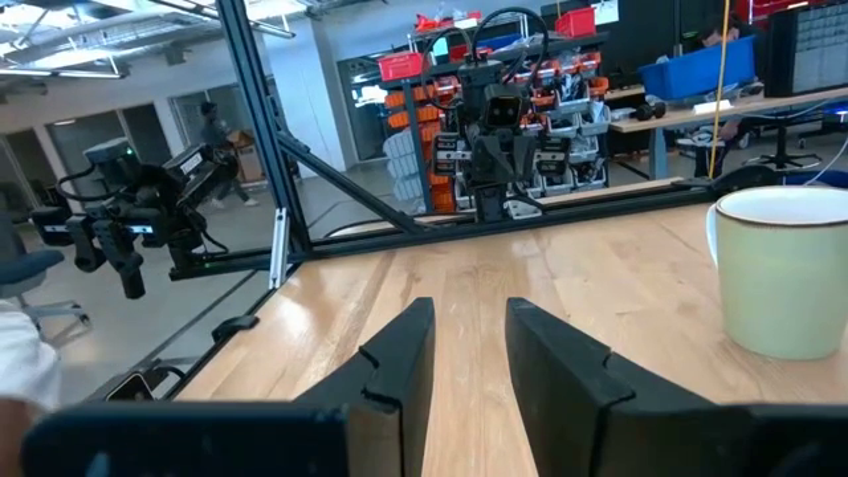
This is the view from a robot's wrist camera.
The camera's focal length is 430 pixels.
Do we move right or left to line up with the mug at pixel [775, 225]? Tell me briefly. Answer: Measured against the claw, the mug lies right.
how far ahead along the gripper direction is the mug
A rough figure will do. Answer in a sentence. Answer: The approach-axis offset between the TCP and the mug is 0.19 meters.
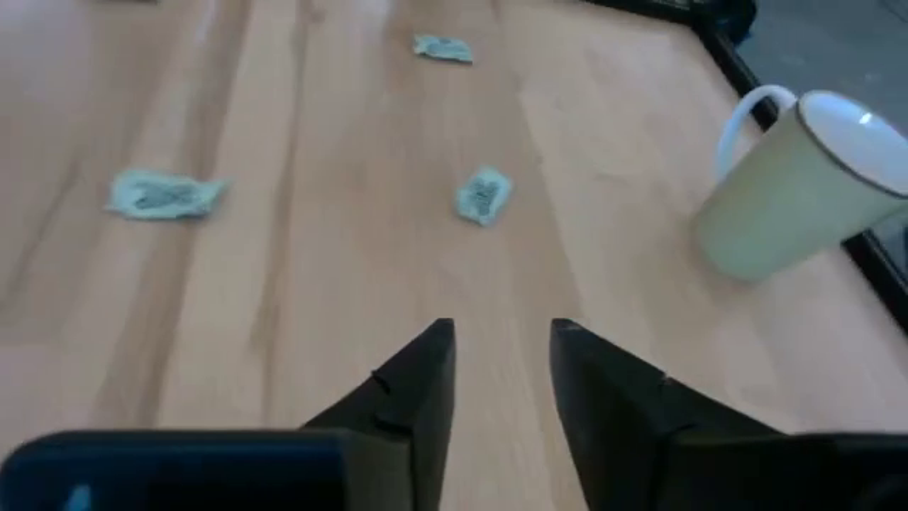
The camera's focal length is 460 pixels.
Do we move right or left to line up with the pale green paper packet at pixel [152, 196]? Answer in a sentence. Answer: Measured against the claw, the pale green paper packet at pixel [152, 196] lies left.
how far ahead along the gripper direction is the pale green paper packet at pixel [152, 196]
A rough figure will do. Answer in a sentence. Answer: The approach-axis offset between the TCP and the pale green paper packet at pixel [152, 196] is 0.16 meters.
